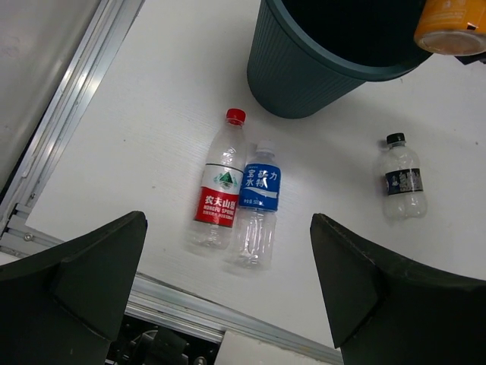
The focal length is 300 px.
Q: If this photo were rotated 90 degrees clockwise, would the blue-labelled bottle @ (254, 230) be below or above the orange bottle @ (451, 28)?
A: above
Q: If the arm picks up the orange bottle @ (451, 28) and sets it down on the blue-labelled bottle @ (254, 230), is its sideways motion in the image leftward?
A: yes
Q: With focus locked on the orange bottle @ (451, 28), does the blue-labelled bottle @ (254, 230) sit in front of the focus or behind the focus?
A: behind the focus
